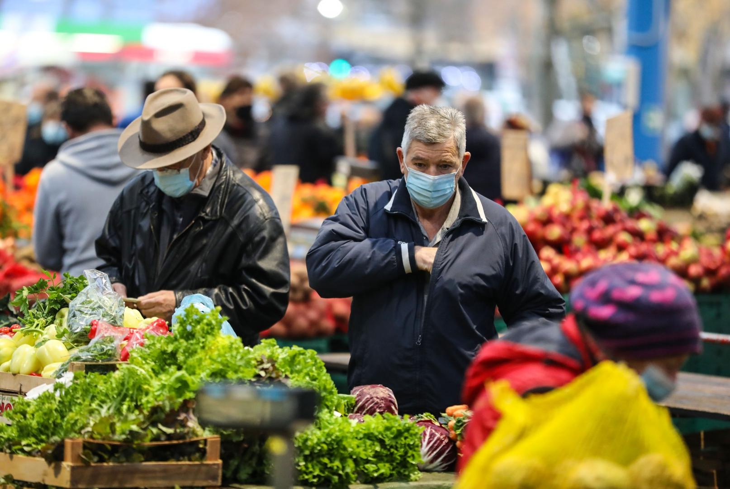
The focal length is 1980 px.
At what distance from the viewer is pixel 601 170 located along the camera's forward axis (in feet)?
121

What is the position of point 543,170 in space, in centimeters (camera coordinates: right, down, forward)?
(366, -152, 4047)

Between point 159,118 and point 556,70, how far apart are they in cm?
4508

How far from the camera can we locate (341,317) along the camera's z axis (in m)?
14.6

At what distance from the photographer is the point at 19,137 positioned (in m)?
17.8

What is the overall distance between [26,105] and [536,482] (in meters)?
14.2

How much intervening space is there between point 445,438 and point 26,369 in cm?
166

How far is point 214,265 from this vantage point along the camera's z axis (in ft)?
30.5

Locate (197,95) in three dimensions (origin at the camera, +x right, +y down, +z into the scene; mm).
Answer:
(-1348, -1202, 15969)

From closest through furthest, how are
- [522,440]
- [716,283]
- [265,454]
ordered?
[522,440], [265,454], [716,283]

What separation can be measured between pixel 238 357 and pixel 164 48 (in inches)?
2368

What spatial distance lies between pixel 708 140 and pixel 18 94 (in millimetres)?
22111

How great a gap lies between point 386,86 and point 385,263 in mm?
19871

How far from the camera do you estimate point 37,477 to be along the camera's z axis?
632 centimetres

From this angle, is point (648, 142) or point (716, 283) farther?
point (648, 142)

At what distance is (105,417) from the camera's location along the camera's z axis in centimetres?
624

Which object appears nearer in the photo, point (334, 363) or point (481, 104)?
point (334, 363)

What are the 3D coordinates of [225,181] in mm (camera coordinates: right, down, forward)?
(-661, -299, 9375)

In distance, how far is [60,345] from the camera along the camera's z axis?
7.83 meters

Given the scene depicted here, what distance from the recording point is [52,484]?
622 cm

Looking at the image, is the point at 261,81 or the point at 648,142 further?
the point at 648,142

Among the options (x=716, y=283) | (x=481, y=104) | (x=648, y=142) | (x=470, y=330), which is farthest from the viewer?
(x=648, y=142)

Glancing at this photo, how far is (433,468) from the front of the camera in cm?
741
